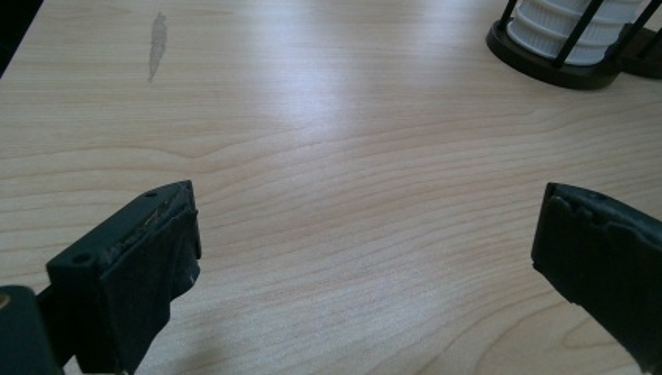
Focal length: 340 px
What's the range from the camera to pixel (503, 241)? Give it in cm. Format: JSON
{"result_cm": 15.0}
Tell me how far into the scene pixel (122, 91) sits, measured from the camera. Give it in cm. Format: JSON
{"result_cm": 18.2}
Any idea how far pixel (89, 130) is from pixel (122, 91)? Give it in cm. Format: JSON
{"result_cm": 3.4}
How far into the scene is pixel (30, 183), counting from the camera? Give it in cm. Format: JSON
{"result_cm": 13.6}
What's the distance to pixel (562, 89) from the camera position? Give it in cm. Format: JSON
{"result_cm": 25.8}
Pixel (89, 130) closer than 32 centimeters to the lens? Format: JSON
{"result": true}
